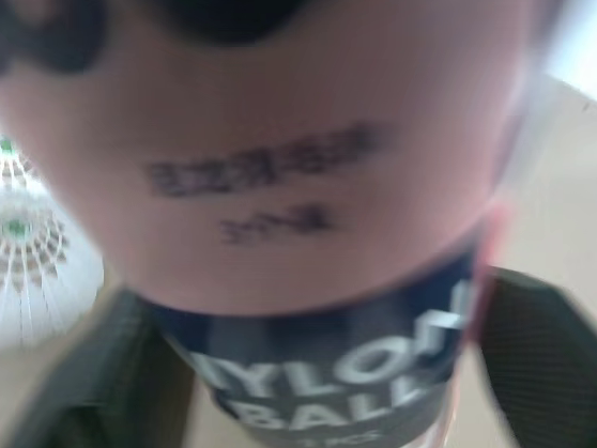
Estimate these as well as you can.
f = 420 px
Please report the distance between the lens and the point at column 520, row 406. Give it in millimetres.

71 millimetres

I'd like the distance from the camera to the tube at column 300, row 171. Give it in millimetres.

44 millimetres

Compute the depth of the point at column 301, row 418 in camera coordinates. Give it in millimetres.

62 millimetres

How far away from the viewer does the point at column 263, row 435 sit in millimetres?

69 millimetres

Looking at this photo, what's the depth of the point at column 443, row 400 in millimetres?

70 millimetres

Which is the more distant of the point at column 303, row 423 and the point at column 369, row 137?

the point at column 303, row 423

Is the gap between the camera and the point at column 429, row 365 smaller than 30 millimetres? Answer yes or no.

no

